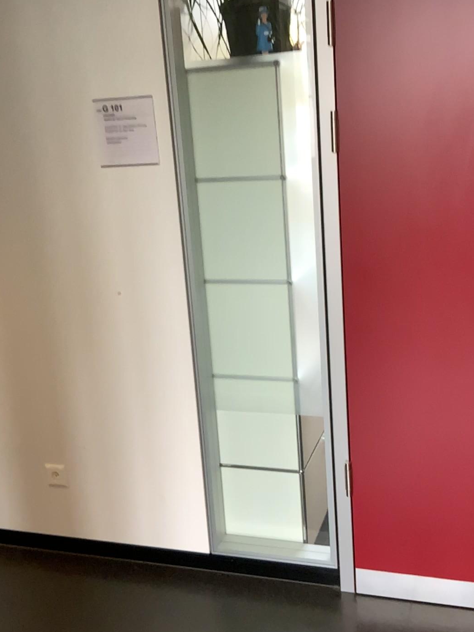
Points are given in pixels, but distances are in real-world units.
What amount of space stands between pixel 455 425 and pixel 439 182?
2.48 feet

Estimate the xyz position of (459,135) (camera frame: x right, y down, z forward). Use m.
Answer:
(0.63, -0.51, 2.02)

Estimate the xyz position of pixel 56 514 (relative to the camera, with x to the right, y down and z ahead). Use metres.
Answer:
(-0.70, 0.77, 2.89)

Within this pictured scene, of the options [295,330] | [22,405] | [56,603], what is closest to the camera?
[295,330]

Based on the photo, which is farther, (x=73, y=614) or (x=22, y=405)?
(x=22, y=405)

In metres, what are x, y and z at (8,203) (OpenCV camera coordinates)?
(-0.80, -0.39, 2.58)

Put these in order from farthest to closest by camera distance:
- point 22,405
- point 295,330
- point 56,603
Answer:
point 22,405
point 56,603
point 295,330

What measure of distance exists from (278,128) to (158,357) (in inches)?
34.3

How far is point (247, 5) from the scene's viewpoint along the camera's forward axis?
95.1 inches

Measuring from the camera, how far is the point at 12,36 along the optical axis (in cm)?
238

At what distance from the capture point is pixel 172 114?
90.5 inches

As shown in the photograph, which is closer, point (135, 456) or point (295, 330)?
point (295, 330)

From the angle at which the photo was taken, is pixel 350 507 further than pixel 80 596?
No

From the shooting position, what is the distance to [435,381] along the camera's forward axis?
7.38ft

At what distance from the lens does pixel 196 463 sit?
2.64 metres

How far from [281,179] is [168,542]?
1404 mm

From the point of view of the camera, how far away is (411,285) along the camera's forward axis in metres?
2.19

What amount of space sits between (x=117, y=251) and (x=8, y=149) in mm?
522

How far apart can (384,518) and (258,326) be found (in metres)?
0.76

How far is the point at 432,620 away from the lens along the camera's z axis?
234 cm

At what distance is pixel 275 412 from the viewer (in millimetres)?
2581

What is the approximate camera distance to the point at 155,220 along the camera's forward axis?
2.40 metres

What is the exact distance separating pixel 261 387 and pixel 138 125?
0.98m
